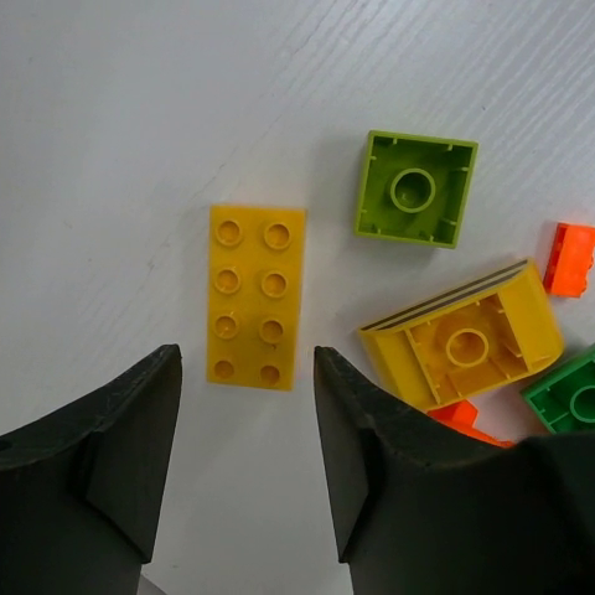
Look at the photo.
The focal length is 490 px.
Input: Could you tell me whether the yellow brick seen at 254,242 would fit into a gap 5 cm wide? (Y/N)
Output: Y
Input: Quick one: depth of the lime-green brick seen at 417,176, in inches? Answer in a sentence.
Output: From the lens, the lime-green brick seen at 417,176 is about 6.0 in away.
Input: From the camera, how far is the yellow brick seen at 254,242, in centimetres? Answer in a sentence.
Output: The estimated depth of the yellow brick seen at 254,242 from the camera is 16.2 cm.
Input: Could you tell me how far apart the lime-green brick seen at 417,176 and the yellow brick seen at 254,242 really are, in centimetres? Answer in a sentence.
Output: distance from the lime-green brick seen at 417,176 to the yellow brick seen at 254,242 is roughly 5.6 cm
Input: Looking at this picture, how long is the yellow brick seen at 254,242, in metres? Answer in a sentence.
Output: The overall length of the yellow brick seen at 254,242 works out to 0.062 m.
